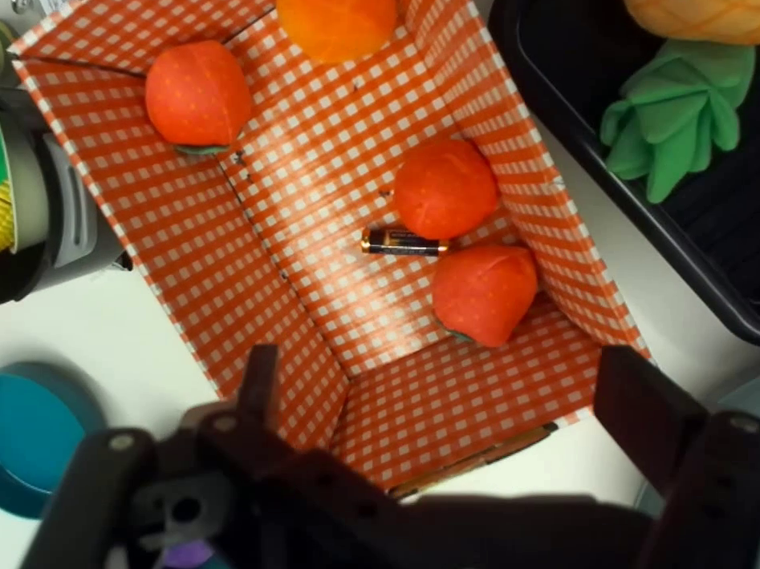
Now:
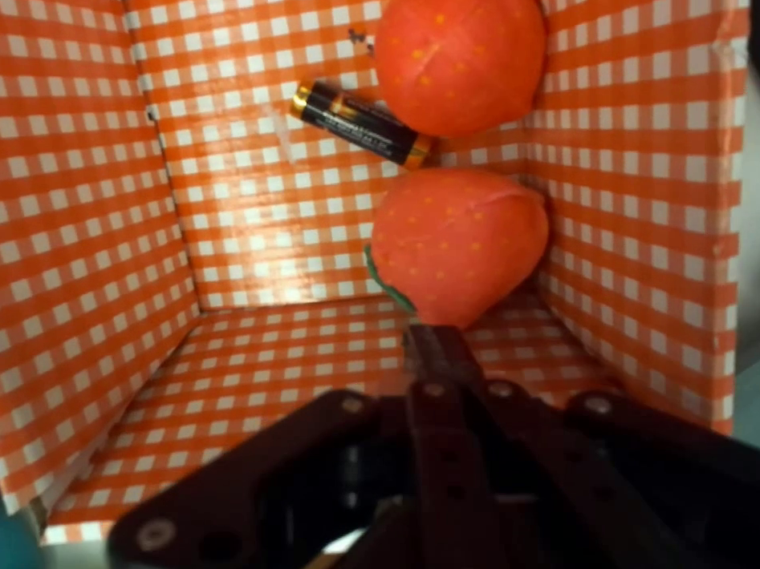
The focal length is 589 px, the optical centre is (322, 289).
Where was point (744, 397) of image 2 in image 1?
hidden
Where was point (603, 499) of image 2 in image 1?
on the gripper
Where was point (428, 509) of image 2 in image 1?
on the gripper
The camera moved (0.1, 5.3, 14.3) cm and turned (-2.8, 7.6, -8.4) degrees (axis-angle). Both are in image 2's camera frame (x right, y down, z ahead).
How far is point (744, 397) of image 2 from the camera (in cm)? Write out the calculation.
In image 1: hidden, so can't triangulate
Estimated depth ≈ 23.0 cm
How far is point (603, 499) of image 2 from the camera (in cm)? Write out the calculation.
In image 1: it moves with the camera, so can't triangulate
Estimated depth ≈ 8.7 cm
